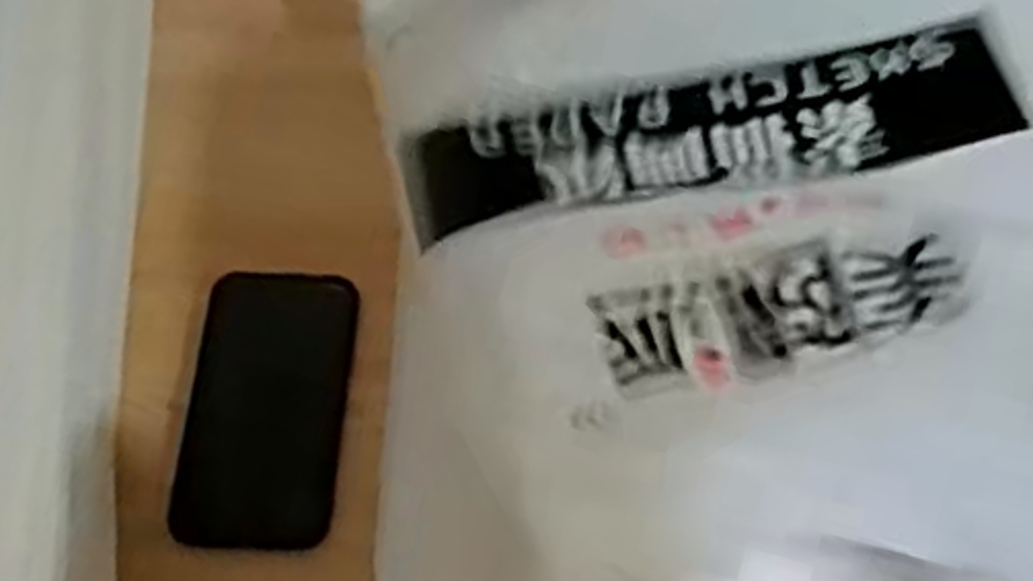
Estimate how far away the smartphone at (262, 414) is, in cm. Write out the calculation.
Edges: (281, 272), (244, 554)
True span across the line of sight ≈ 14.5 cm
Apparent span = √((281 - 244)² + (554 - 272)²) = 284 px
Focal length ≈ 1320 px
Distance = focal length · true span / apparent span = 1320 · 14.5 / 284 = 67.4 cm
